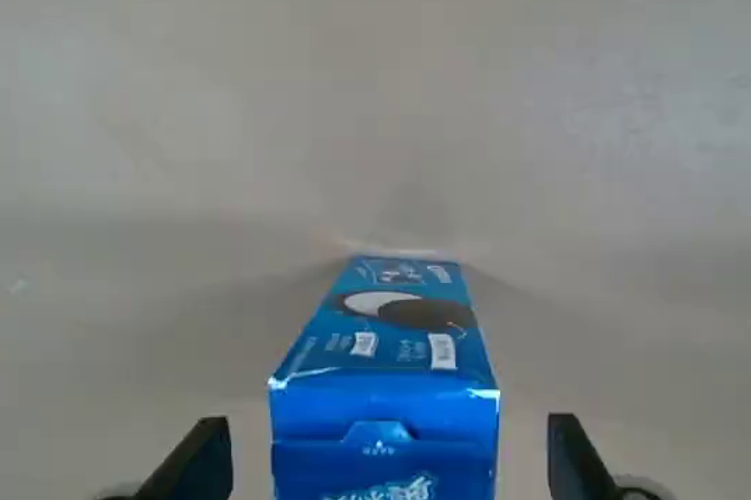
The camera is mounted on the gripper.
Give me the range from the camera to the blue snack at 384,439. Give it in m. Number only.
Answer: 0.142
